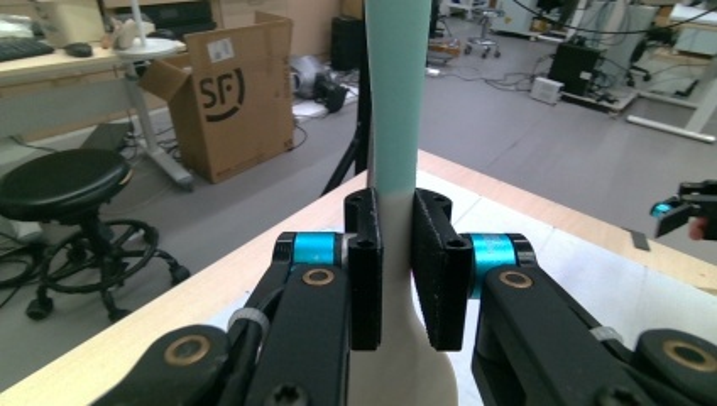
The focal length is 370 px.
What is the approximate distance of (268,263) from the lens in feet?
1.614

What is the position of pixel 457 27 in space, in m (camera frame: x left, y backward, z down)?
(-1.235, -4.580, -2.197)

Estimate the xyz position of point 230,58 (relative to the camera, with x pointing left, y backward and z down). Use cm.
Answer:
(54.6, -156.0, -61.8)

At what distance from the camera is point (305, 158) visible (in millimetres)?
2039

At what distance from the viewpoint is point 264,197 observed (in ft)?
5.671

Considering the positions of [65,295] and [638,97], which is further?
[638,97]

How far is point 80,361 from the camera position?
373 mm

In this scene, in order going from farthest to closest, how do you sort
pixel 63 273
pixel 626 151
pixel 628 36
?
pixel 628 36
pixel 626 151
pixel 63 273

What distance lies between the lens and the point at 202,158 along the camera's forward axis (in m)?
1.737

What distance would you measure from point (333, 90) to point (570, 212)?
2.046m

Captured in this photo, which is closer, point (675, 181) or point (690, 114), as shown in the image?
point (675, 181)

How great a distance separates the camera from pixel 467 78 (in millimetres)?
3368

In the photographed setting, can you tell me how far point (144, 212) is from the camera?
1.587 meters

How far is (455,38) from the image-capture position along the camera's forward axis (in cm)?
415.6

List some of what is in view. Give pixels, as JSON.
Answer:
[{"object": "spatula", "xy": [394, 102]}]

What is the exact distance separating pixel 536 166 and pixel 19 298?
2357 mm

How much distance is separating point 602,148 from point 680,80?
2.029 metres

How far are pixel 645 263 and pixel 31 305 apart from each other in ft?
5.131
